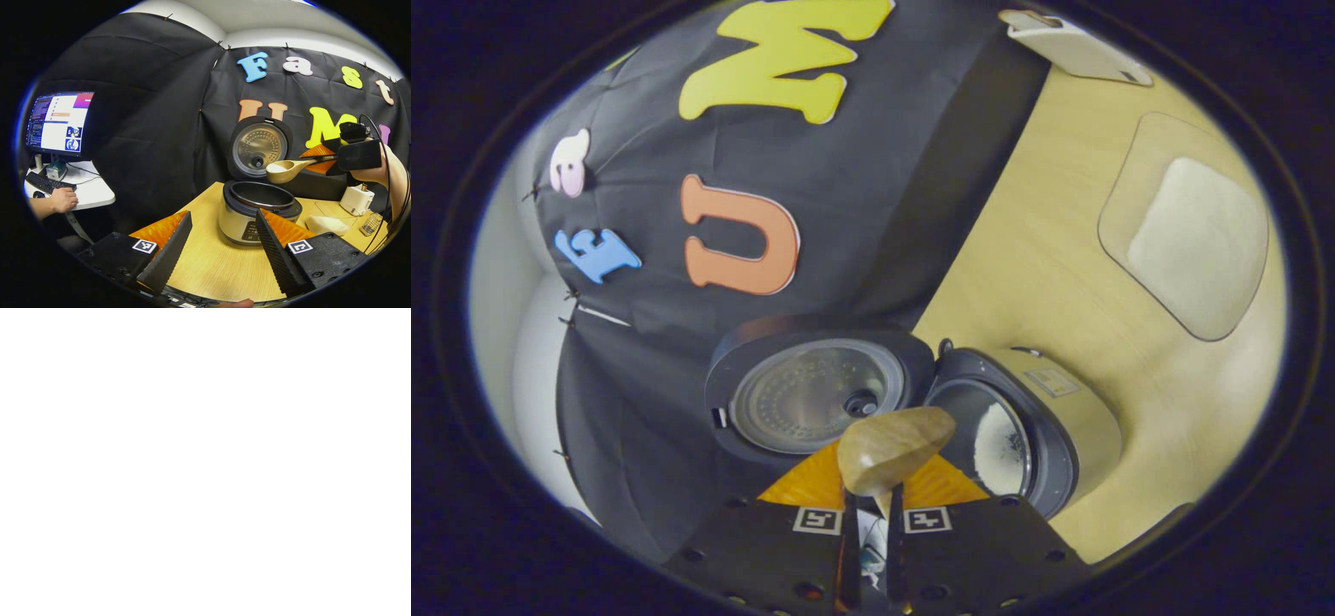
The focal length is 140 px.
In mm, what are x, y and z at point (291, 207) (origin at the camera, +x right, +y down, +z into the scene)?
(197, 145, 248)

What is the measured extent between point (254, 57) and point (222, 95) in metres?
0.465

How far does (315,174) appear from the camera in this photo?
55.1cm

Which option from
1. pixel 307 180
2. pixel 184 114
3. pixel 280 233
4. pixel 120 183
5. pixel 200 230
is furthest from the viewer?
pixel 184 114

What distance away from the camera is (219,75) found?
2.842 feet

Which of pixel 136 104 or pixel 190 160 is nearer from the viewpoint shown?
pixel 136 104

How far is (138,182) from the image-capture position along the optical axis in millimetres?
722

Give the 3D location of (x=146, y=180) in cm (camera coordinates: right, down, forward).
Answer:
(-35.8, 17.4, 74.9)

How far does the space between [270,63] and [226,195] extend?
1.010 meters

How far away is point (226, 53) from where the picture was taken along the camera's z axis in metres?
0.864

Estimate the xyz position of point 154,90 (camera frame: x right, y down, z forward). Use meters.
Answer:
(-0.313, -0.412, 0.671)

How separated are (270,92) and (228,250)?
91.3 cm

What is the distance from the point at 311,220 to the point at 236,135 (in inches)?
16.37

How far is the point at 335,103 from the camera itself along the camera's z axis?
1.500 ft

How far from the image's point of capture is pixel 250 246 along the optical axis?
0.255 metres

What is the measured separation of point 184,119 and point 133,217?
2.586ft

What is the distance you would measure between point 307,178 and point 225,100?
2.452 feet

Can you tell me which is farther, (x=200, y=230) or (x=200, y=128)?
(x=200, y=128)

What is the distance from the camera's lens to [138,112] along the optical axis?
0.652m

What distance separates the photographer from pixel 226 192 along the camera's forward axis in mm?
322

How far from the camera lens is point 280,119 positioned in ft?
2.198

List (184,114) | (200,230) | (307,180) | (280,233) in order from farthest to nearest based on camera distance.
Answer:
(184,114) > (307,180) > (200,230) > (280,233)

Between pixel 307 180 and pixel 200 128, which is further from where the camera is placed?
pixel 200 128
